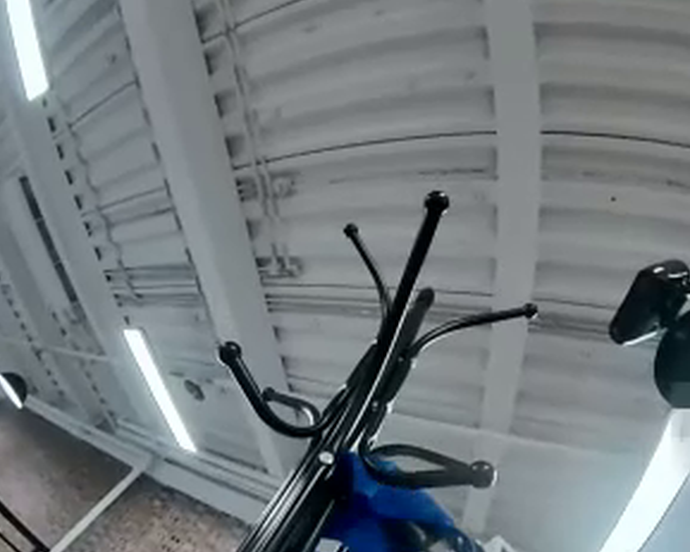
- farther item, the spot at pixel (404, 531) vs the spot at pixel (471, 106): the spot at pixel (471, 106)
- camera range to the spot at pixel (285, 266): 2.33 m
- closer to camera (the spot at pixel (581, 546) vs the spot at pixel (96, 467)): the spot at pixel (581, 546)
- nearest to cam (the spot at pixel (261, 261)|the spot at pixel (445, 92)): the spot at pixel (445, 92)
